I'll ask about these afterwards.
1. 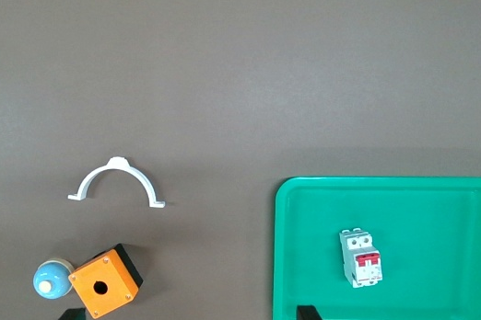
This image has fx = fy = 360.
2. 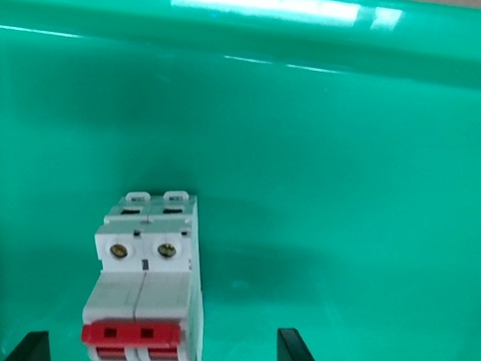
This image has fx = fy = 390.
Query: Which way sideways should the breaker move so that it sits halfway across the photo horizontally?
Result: right
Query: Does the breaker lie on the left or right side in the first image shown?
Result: right
